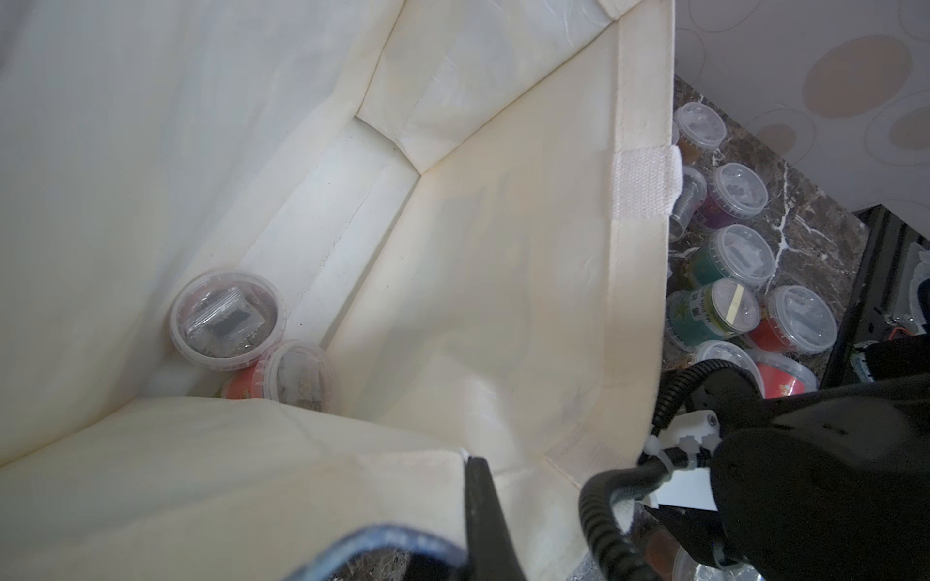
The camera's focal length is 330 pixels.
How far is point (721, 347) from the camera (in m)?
0.315
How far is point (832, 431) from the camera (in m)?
0.111
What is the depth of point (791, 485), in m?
0.111
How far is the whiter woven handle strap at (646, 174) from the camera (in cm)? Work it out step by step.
Real size ≈ 3.5 cm
Endpoints: (645, 148), (648, 218)
Size in pixels = sqrt((648 - 645)^2 + (218 - 148)^2) = 70 px
Distance = focal length * real size / size in pixels = 330 * 3.5 / 70 = 16.5 cm
